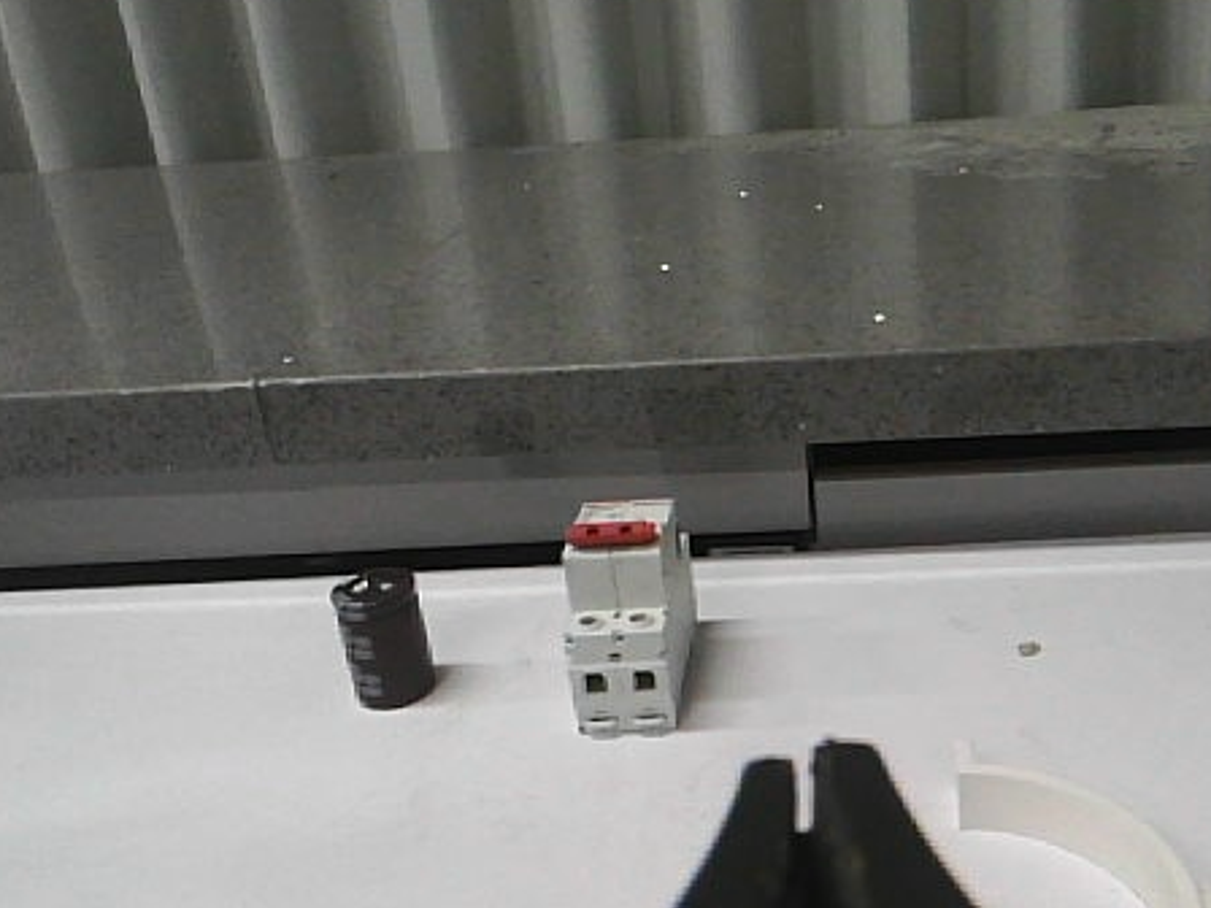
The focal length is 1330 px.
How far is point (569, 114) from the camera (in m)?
1.117
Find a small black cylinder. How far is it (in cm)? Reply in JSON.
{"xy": [379, 614], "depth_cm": 48.6}
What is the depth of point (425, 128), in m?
1.131
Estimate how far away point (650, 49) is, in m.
1.116
